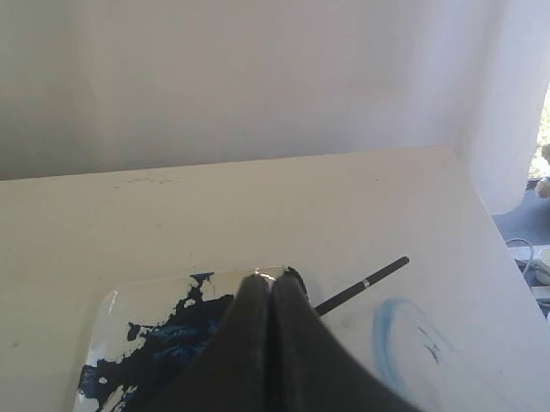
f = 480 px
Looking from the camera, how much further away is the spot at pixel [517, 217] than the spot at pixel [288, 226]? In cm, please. My estimate is 131.6 cm.
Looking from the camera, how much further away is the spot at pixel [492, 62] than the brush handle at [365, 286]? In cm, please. My estimate is 21.1 cm.
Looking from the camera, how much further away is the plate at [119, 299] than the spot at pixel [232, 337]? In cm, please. My estimate is 47.2 cm.
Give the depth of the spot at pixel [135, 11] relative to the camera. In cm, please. Roughly 66.8 cm from the viewpoint.
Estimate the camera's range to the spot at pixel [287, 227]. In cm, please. It's 63.8 cm away.
